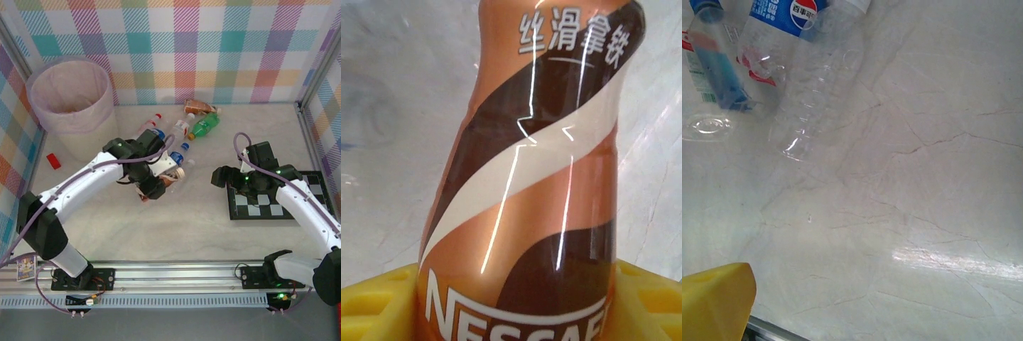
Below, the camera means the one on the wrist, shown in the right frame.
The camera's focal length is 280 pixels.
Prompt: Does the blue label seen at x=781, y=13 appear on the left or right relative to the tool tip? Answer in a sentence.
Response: Horizontally, the blue label seen at x=781, y=13 is offset from the gripper to the left.

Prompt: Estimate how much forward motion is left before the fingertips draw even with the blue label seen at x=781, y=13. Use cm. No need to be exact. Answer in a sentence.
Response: The forward offset of the blue label seen at x=781, y=13 from the gripper's fingertips along the tool axis is 20 cm.

